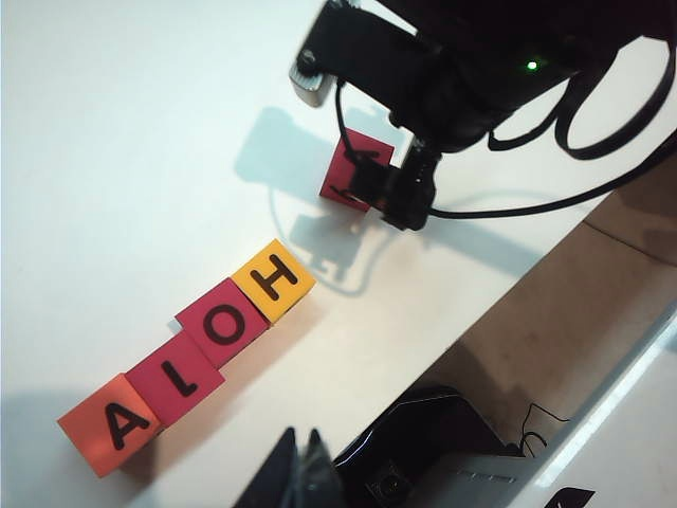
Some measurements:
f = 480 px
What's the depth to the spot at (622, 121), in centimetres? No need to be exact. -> That's 58 cm.
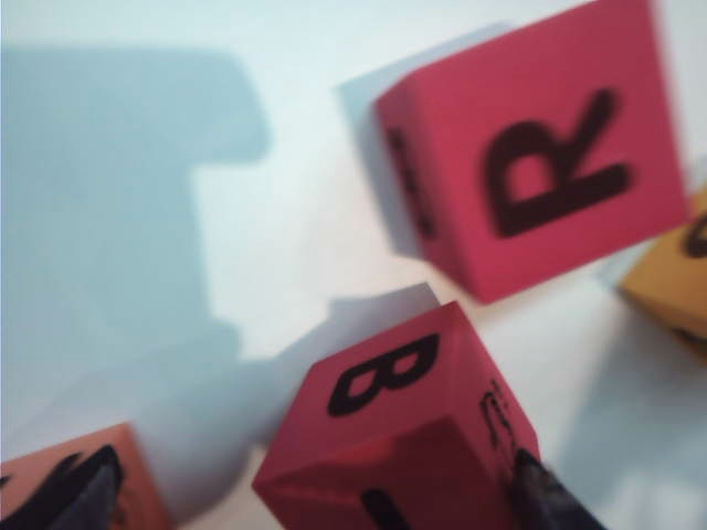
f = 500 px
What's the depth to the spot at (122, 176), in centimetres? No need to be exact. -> That's 14 cm.
